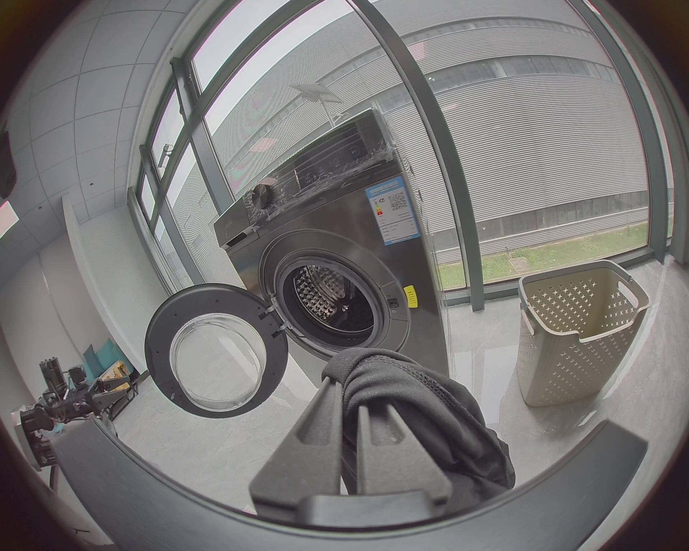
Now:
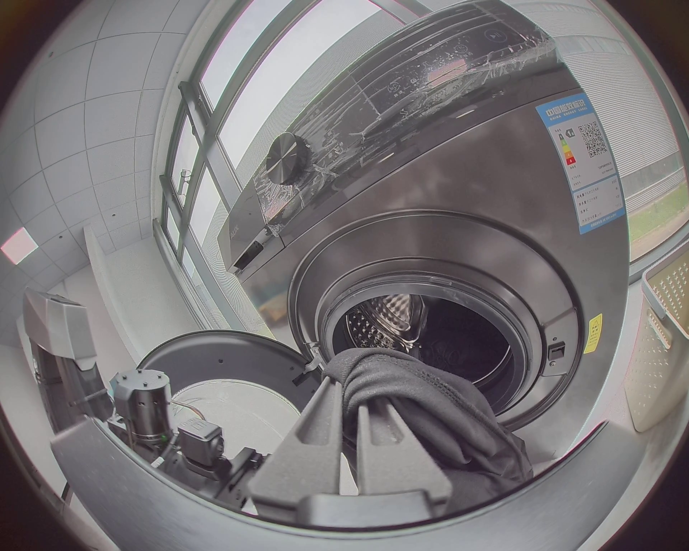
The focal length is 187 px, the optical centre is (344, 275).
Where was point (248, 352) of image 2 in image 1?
[233, 296]
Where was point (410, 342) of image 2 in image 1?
[346, 306]
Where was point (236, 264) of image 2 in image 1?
[227, 243]
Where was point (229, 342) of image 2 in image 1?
[223, 289]
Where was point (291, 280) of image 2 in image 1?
[262, 255]
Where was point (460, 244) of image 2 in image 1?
[333, 245]
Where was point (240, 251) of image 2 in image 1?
[231, 236]
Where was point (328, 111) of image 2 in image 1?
[282, 178]
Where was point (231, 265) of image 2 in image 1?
[224, 244]
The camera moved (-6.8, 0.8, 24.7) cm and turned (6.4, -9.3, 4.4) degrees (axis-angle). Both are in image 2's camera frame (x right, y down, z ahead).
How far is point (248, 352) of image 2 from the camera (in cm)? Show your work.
Match in image 1: (233, 296)
Lens distortion: too large to triangulate
Estimated depth ≈ 28.8 cm
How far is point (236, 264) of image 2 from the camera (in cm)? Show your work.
Match in image 1: (227, 243)
Lens distortion: too large to triangulate
Estimated depth ≈ 33.7 cm
